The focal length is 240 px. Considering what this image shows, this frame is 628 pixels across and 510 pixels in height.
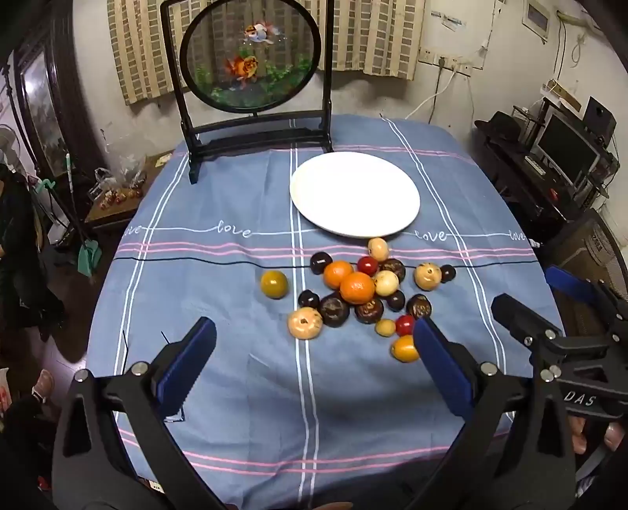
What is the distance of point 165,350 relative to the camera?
76 millimetres

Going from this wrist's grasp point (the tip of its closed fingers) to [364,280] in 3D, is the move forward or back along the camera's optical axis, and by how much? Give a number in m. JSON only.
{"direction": "forward", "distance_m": 0.180}

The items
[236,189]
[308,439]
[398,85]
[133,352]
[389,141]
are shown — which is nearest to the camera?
[308,439]

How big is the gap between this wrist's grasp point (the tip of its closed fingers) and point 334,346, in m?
0.203

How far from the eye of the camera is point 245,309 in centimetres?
33.7

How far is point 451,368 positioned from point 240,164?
1.926 ft

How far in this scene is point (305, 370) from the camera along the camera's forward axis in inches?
11.21

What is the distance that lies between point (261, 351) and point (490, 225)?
51.5 centimetres

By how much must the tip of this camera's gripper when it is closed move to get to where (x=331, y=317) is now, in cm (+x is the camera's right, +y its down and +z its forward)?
(2.5, 5.9, 18.7)

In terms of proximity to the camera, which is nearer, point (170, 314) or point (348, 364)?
point (348, 364)

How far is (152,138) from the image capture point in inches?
42.28

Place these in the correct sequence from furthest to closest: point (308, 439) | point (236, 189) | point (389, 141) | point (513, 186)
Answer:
point (513, 186) > point (389, 141) > point (236, 189) > point (308, 439)

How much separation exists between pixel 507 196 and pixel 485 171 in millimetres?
328

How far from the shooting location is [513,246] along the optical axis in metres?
0.393

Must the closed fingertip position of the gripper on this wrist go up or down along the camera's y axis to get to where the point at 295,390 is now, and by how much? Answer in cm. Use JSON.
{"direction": "down", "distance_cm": 14.4}

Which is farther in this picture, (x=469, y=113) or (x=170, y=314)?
(x=469, y=113)

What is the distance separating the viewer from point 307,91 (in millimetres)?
1013

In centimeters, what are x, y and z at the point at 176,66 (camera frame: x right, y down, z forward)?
(-29.6, -39.5, 34.3)

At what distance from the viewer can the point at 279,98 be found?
472 millimetres

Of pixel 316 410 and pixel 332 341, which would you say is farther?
pixel 332 341

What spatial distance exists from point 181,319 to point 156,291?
7.7 cm

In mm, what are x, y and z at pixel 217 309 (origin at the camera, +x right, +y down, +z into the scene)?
(-144, 91, 335)

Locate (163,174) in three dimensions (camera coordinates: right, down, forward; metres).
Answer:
(-0.396, -0.196, 0.529)

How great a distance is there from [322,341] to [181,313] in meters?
0.220

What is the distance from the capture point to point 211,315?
0.328 meters

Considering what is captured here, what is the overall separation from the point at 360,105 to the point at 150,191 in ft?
3.524

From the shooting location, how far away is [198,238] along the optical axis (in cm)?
41.0
